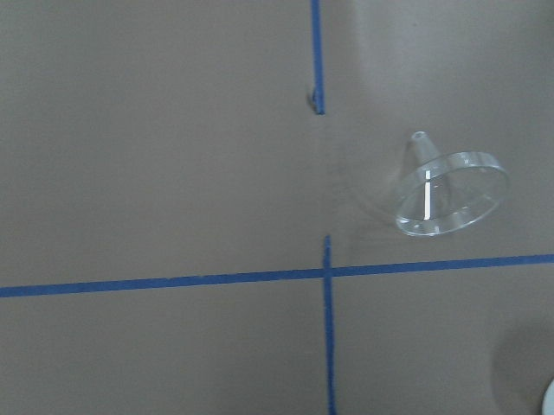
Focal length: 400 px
Q1. Depth to the spot at pixel [140, 22], please. In centimeters, please.
A1. 43.7

Q2. What's the depth of the spot at pixel [315, 357] in this frame (centimeters)?
A2. 41.7

Q3. How far is the spot at pixel [462, 270] from me, looking through this camera (centimeters)?
A3. 44.6

Q4. distance camera the spot at pixel [245, 102]
In centimeters, please.
A4. 44.0

Q5. Depth estimate for the spot at pixel [415, 48], please. In centimeters, please.
A5. 47.1

Q6. Calculate the distance from the spot at pixel [409, 130] to the spot at pixel [315, 357]. In centimeters, please.
A6. 27.0

